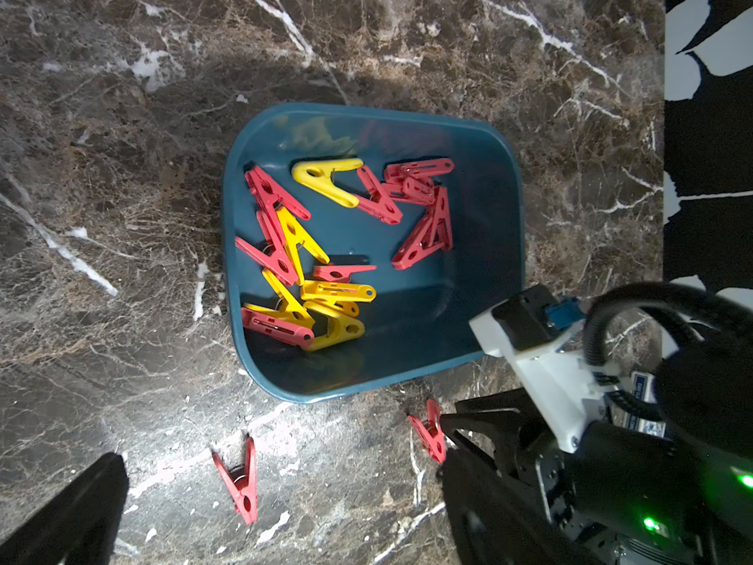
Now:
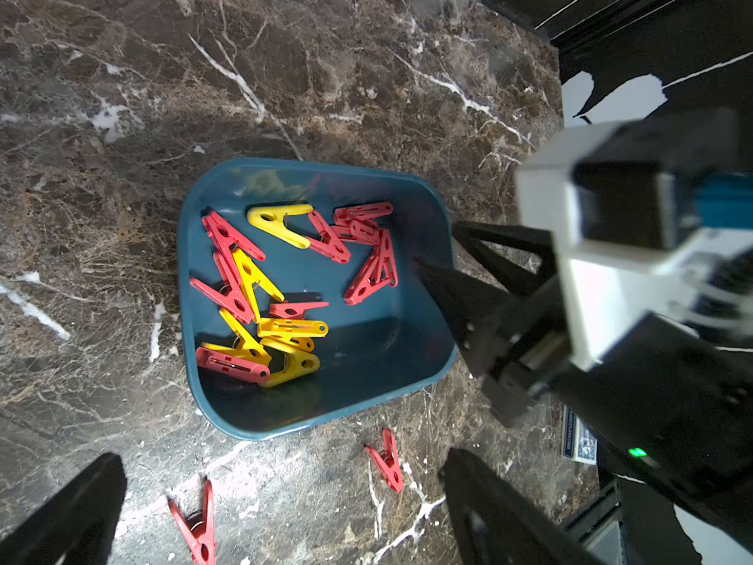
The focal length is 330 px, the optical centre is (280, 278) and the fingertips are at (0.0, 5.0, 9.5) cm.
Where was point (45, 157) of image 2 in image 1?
[88, 108]
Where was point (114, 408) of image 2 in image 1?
[161, 364]
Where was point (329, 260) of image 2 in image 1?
[378, 221]
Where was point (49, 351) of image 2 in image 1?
[99, 306]
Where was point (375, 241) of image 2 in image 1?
[430, 201]
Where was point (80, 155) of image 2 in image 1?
[122, 106]
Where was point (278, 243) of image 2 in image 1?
[325, 201]
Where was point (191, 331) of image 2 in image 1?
[236, 291]
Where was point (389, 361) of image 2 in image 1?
[437, 330]
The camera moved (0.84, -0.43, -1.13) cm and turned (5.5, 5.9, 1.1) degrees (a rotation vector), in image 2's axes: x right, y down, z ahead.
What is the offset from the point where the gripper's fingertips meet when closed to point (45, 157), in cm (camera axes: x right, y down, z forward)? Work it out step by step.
In image 1: (88, 108)
Lens distortion: small, but non-square pixels can throw off triangulation
Depth ≈ 21.2 cm
Right of the camera ≈ -15.1 cm
Down from the camera ≈ -7.3 cm
From the fingertips = (right, down, depth) − fingertips = (-15.1, -7.3, 21.2) − (0.0, 5.0, 9.5) = (-15.1, -12.3, 11.7) cm
If I closed now, would that point be between the fingertips? no
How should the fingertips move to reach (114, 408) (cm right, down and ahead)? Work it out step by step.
In image 1: (161, 364)
Lens distortion: small
With the camera's turn undone = (161, 364) rotated by (-5.5, -5.9, -1.1) degrees = (119, 406)
Shift in x = 119 − 114 = 5 px, too small to triangulate
Depth ≈ 22.1 cm
Right of the camera ≈ -11.1 cm
Down from the camera ≈ 8.2 cm
From the fingertips = (right, down, depth) − fingertips = (-11.1, 8.2, 22.1) − (0.0, 5.0, 9.5) = (-11.1, 3.2, 12.6) cm
If I closed now, would that point be between the fingertips? no
